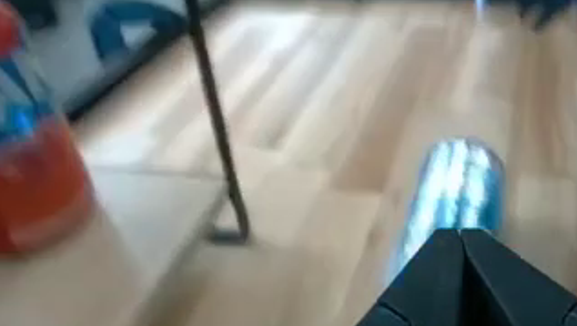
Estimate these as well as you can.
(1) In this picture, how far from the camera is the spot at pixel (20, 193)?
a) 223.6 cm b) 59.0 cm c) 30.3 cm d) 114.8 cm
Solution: c
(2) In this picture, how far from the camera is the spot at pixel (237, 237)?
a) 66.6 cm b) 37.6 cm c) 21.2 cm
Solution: b
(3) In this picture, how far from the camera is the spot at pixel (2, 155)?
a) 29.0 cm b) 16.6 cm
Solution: a
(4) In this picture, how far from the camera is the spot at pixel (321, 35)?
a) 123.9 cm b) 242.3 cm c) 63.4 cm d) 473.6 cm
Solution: c
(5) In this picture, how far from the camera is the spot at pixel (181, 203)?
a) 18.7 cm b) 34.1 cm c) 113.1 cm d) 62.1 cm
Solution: b
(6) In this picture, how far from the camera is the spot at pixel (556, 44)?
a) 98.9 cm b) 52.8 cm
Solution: b
